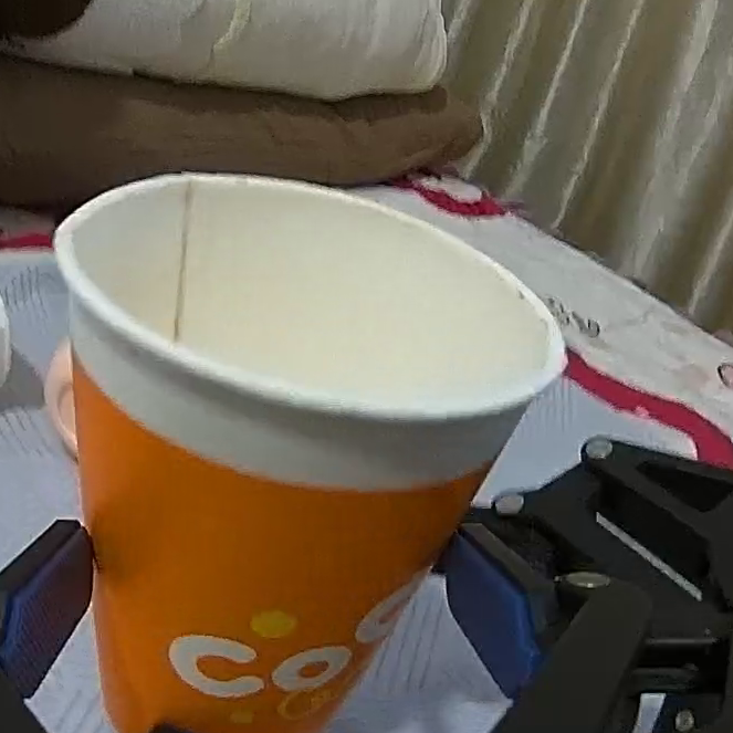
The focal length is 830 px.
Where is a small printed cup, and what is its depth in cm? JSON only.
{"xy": [322, 464], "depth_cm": 10.6}
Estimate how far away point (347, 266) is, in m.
0.16
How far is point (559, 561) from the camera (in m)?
0.17
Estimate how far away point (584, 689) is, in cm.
7.2
